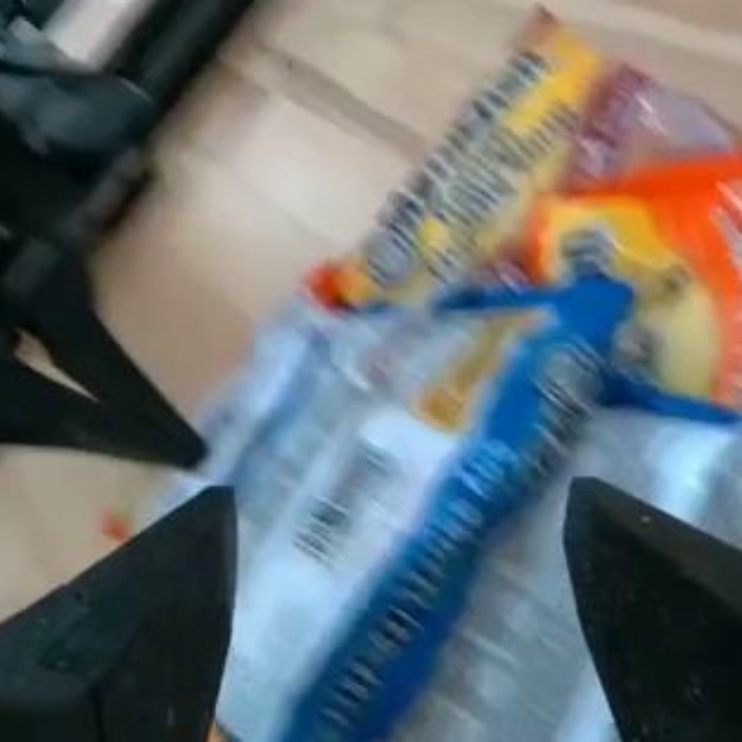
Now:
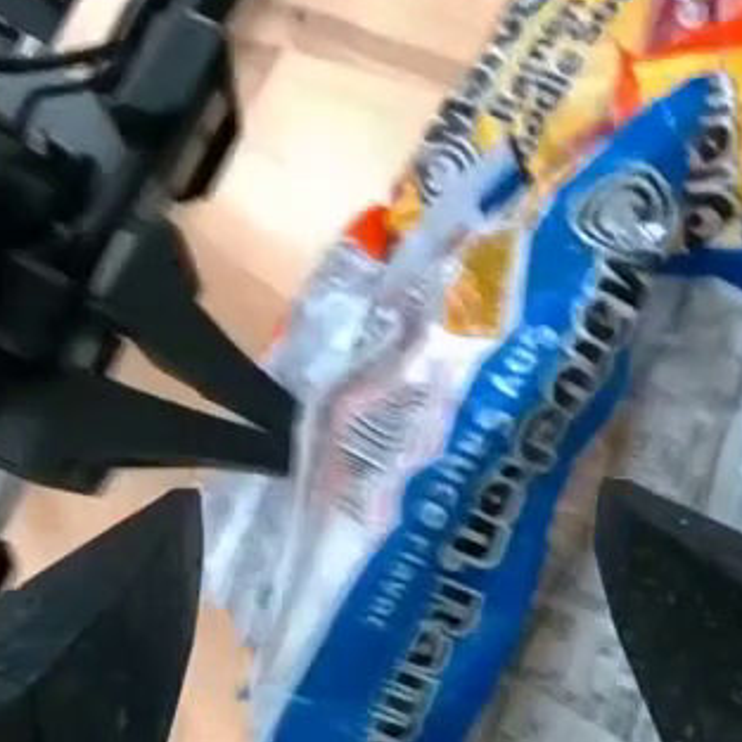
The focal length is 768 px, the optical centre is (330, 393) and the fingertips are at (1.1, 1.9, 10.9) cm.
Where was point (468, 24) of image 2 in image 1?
[432, 107]
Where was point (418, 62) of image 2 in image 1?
[386, 131]
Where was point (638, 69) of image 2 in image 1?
[549, 205]
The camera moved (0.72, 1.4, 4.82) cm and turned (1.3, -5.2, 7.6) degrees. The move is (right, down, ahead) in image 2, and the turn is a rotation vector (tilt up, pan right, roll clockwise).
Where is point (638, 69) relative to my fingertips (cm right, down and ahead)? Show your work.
In image 1: (549, 205)
Lens distortion: small
With the camera's turn undone = (549, 205) rotated by (-1.3, 5.2, -7.6) degrees = (598, 186)
Parallax in y = 186 − 69 = 117 px
Pixels from centre = 186 − 393 = -207 px
Depth = (focal length × move down − pixels from centre × move ahead) / parallax = (768 × 1.4 − (-207) × 4.82) / 117 = (1075.2 − (-997.74)) / 117 = 2072.94 / 117 = 17.7 cm
Right of the camera = (x − centre x) × depth / focal length = (638 − 330) × 17.7 / 768 = 7.1 cm
Down from the camera = (y − centre y) × depth / focal length = (69 − 393) × 17.7 / 768 = -7.5 cm
From the fingertips = (right, down, depth) − fingertips = (7.1, -7.5, 17.7) − (1.1, 1.9, 10.9) = (6.0, -9.4, 6.8) cm
Is that point where the fingertips would close? no
